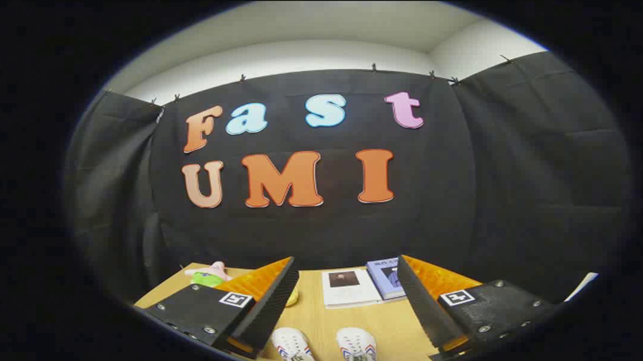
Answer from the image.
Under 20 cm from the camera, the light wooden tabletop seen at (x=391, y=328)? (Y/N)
N
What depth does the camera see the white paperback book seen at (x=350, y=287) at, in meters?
Its depth is about 0.668 m.
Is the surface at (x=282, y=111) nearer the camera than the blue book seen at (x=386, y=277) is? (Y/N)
N
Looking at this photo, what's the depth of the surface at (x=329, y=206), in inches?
Maybe 37.3 in.
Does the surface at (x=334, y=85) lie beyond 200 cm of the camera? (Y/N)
N
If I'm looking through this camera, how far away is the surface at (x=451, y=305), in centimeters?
Roughly 6.0 cm from the viewpoint.
